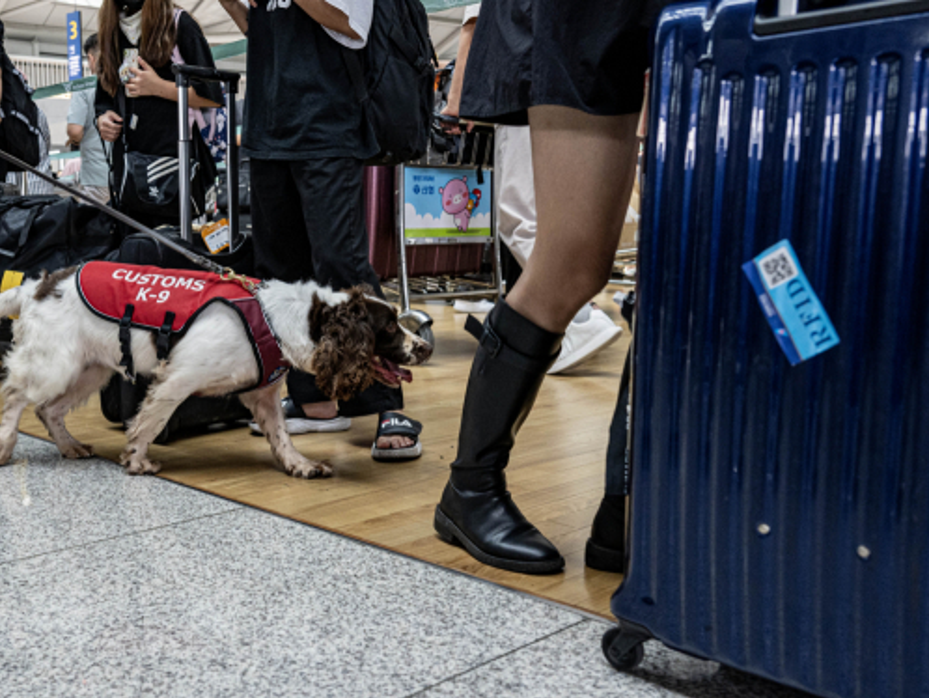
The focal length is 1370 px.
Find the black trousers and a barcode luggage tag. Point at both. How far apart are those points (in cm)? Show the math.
Black trousers: pixel (316, 247), depth ≈ 301.9 cm
Barcode luggage tag: pixel (790, 303), depth ≈ 171.2 cm
Gap in the image plane ≈ 64.4 cm
Depth gap = 301.9 − 171.2 = 130.7 cm
Straight-line distance = √(gap in the image plane² + depth gap²) = √(64.4² + 130.7²) = 145.7 cm
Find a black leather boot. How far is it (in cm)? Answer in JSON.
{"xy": [493, 443], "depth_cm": 223.6}
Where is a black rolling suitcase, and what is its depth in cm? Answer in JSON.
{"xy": [166, 258], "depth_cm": 321.6}
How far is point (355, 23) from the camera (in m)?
2.858
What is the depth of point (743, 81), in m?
1.735
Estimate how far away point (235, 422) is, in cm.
339.0
